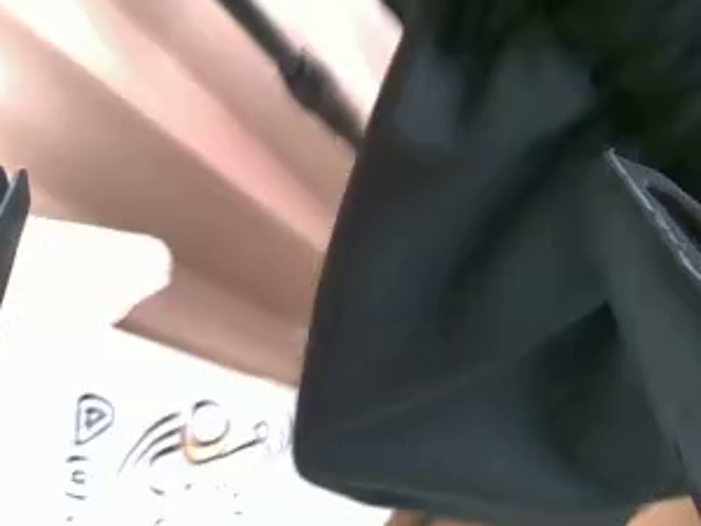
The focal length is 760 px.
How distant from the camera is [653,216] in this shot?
144 mm

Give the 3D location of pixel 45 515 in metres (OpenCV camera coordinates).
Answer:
(-0.187, 0.155, 0.459)

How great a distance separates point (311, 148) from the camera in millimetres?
1088

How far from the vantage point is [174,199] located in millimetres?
833

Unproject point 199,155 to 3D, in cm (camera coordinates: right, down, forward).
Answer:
(-16.0, -11.4, 79.7)

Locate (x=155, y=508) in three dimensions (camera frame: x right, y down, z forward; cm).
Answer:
(-14.2, 17.7, 55.3)

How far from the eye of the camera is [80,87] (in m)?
0.66

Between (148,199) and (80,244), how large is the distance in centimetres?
17.8

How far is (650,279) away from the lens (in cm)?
14.6

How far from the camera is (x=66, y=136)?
694 millimetres

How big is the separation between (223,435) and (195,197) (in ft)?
1.08

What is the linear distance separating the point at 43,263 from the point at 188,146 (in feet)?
0.75

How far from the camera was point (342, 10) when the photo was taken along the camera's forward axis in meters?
1.02

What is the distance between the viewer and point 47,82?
63.8 cm

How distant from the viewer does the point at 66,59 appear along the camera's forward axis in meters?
0.64

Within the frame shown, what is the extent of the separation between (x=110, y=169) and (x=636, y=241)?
26.62 inches
